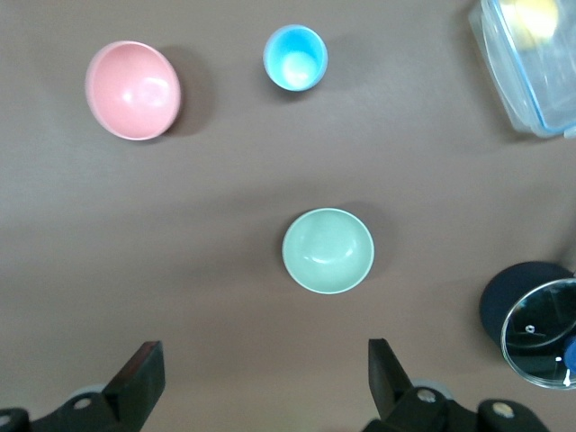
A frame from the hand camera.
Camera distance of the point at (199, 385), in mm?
Looks like 666 millimetres.
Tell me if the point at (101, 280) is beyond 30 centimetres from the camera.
yes
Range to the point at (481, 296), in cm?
The point at (481, 296) sits about 56.5 centimetres away.
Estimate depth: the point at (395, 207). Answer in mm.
546 millimetres, roughly.
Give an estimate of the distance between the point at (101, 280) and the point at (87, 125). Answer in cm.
The distance is about 27.5 centimetres.
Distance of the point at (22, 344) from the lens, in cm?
I'd say 68.8 centimetres.
